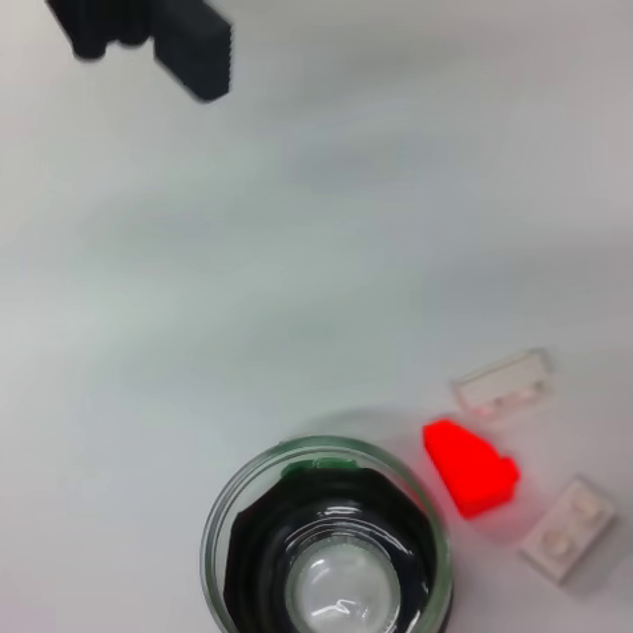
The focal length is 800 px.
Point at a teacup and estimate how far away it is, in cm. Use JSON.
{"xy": [326, 552], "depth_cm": 29.1}
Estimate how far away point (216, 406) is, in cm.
33.9
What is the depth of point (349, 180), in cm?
39.0
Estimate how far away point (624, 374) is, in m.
0.301
